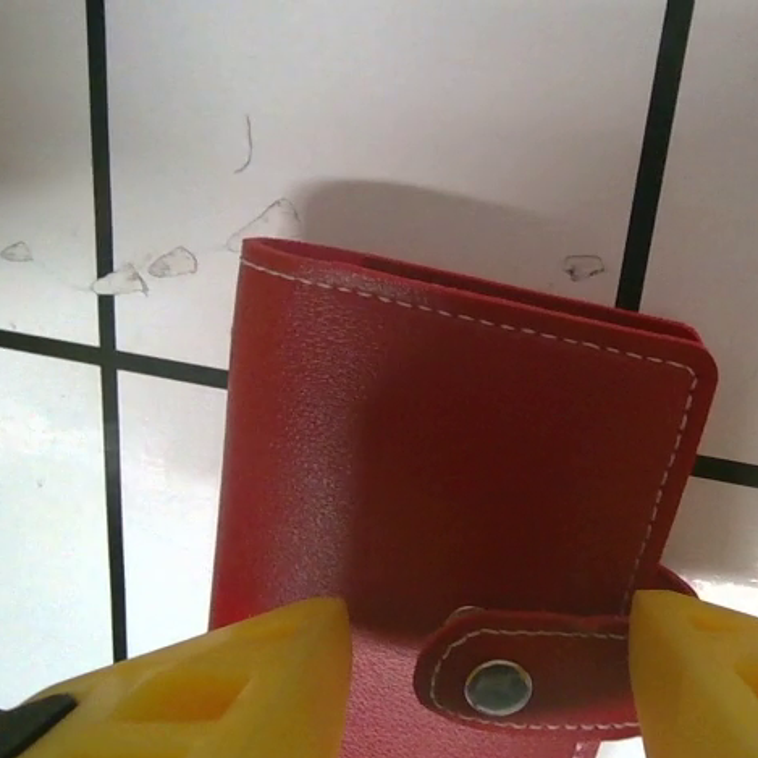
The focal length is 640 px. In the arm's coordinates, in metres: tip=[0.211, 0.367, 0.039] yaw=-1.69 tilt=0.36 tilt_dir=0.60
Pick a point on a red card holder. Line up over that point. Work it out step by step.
Red card holder: at (459, 453)
Where the gripper would land: (488, 630)
Offset right in the image ≈ -0.004 m
Offset up in the image ≈ 0.027 m
Image right, in the arm's axes = (cos(yaw), sin(yaw)) = (cos(-1.69), sin(-1.69)) = (-0.119, -0.993)
Image up, in the arm's axes = (-sin(yaw), cos(yaw)) = (0.993, -0.119)
Move = offset right * image right + offset up * image up = -0.004 * (-0.119, -0.993) + 0.027 * (0.993, -0.119) = (0.027, 0.001) m
Target = tip + move = (0.211, 0.367) + (0.027, 0.001) = (0.238, 0.368) m
Distance to move = sqrt(0.027^2 + 0.001^2) = 0.027 m
Lined up to begin with (within 0.02 m)? 0.027 >= 0.02, so no
